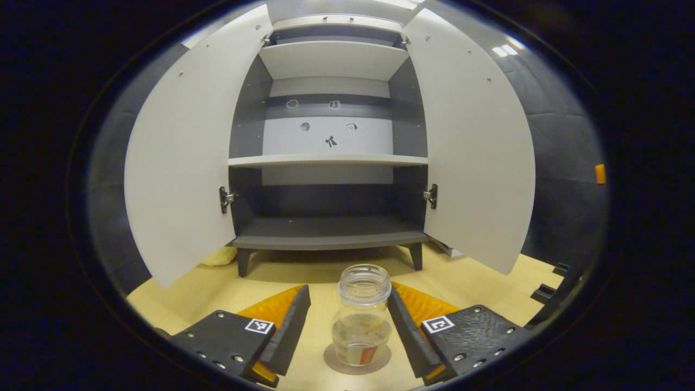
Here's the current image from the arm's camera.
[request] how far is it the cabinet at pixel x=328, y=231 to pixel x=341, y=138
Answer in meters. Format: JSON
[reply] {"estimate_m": 0.393}
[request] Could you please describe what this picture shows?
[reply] A fisheye view shows a gripper's two jaws on either side of a clear jar on a light wooden surface, in front of an open cabinet with white doors.
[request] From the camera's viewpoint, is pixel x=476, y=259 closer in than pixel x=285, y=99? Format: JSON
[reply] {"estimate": true}
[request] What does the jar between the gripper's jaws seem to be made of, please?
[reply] Clear glass or plastic.
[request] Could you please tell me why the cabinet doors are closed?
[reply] They aren't closed; they're open.
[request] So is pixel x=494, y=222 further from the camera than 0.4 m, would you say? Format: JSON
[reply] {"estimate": false}
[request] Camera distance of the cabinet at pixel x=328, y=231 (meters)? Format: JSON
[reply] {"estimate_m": 0.455}
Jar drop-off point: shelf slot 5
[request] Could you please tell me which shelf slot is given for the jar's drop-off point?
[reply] Shelf slot 5.
